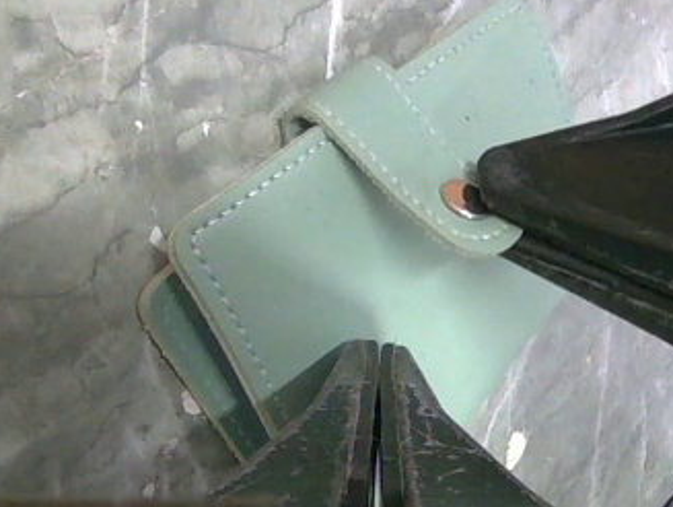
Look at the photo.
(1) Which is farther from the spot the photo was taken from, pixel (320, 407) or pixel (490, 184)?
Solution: My answer is pixel (490, 184).
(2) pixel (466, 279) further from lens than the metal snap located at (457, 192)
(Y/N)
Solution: Y
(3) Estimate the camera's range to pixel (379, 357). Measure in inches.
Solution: About 5.6 inches.
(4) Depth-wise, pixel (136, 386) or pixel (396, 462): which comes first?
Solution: Pixel (396, 462), by the look of it.
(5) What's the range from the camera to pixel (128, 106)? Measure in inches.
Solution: The depth is 5.2 inches.
